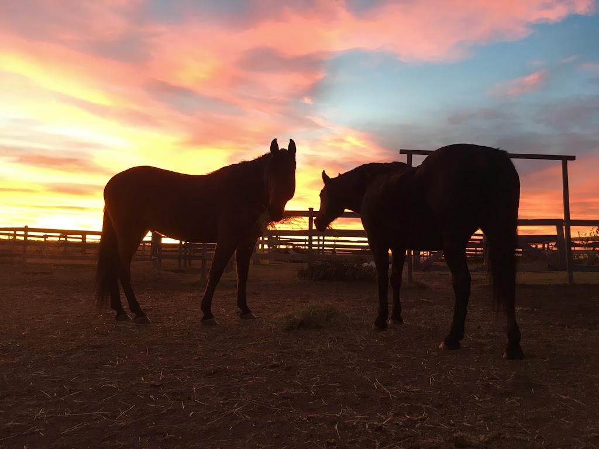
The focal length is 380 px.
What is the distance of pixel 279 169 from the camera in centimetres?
510

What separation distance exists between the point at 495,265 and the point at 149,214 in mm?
4481

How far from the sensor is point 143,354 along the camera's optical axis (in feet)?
11.6

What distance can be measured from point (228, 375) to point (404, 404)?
4.33ft

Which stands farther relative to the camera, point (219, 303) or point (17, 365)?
point (219, 303)

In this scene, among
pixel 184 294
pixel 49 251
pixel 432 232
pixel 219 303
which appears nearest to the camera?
pixel 432 232

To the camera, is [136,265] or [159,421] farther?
[136,265]

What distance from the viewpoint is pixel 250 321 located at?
516 centimetres

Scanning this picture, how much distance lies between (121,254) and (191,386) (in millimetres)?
3269

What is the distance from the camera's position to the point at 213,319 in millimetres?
4969

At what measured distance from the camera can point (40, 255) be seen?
16.8m

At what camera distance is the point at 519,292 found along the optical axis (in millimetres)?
8133

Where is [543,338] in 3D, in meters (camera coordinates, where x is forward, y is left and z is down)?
(4.25, -2.71, 1.26)

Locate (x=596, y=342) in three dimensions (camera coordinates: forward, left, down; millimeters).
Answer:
(4039, -3137, 1249)

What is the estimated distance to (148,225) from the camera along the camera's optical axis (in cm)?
568

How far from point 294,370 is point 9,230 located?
18.7 metres

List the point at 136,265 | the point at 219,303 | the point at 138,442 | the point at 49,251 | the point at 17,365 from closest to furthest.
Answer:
the point at 138,442 → the point at 17,365 → the point at 219,303 → the point at 136,265 → the point at 49,251

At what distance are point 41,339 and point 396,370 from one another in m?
3.64

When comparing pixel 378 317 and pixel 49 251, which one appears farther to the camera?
pixel 49 251

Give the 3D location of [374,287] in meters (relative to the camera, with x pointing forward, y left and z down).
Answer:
(9.38, -1.83, 1.54)

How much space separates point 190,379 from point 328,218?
373cm

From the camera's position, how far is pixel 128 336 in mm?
4258

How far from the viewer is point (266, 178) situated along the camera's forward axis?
17.2ft
